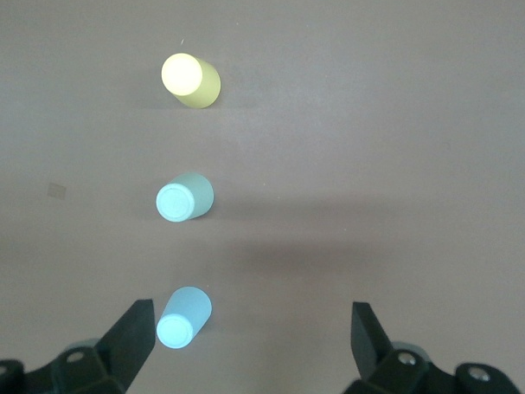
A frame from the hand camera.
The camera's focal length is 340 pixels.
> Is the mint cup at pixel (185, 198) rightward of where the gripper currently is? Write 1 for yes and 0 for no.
0
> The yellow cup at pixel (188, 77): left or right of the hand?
left
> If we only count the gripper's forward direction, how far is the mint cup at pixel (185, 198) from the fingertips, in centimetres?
31.8
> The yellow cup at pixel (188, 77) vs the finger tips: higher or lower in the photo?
higher
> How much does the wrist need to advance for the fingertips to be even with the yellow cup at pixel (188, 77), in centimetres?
31.5
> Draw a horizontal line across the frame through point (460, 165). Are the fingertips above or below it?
below
